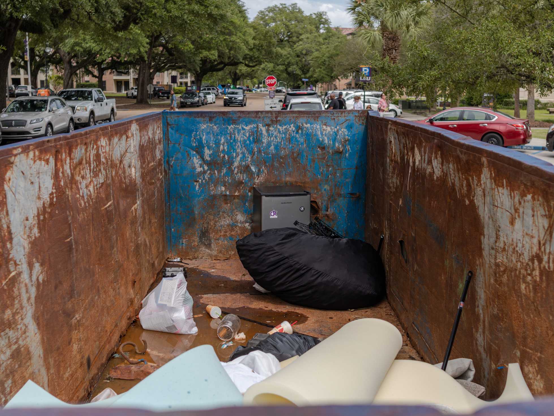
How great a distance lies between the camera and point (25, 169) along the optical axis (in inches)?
124

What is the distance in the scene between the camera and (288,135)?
24.4 feet

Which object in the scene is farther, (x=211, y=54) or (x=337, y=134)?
(x=211, y=54)

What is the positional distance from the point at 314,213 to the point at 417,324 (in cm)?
298

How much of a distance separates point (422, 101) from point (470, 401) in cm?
4553

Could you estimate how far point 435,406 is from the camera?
8.25ft

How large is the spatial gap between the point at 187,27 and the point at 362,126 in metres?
23.2

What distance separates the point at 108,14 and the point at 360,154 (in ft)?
60.7

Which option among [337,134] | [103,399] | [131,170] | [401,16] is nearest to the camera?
[103,399]

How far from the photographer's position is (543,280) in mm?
2461

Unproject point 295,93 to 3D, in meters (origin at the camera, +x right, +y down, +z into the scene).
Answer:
(0.94, -5.80, 28.41)

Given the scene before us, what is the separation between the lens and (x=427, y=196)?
4.50m

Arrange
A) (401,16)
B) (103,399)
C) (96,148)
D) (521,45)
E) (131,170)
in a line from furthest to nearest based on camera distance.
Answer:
(401,16) → (521,45) → (131,170) → (96,148) → (103,399)

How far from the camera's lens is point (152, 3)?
83.9 ft

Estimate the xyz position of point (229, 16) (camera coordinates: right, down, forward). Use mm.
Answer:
(-2678, -10839, 31835)

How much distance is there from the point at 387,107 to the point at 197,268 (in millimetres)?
21523

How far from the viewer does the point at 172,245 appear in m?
7.61

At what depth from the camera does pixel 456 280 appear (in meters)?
3.77

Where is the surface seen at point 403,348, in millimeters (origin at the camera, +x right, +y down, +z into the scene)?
(1102, 1227, 4891)

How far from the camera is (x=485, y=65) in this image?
11.0 m

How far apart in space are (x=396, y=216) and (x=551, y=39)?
655 centimetres

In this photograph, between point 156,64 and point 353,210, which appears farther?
point 156,64
